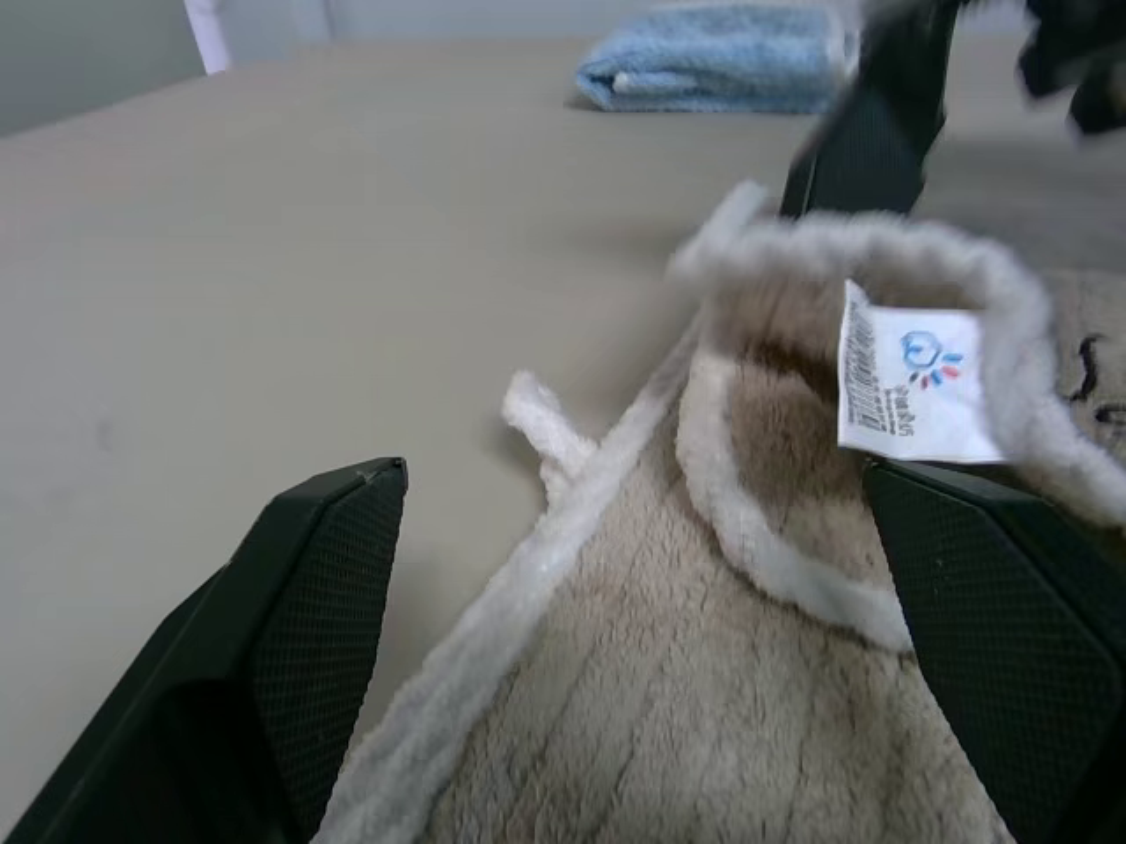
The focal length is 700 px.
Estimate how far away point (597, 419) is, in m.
0.186
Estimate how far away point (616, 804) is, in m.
0.105
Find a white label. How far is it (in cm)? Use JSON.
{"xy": [901, 373], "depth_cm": 11.7}
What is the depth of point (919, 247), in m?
0.120
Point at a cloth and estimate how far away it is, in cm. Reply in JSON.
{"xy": [704, 688], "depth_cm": 11.9}
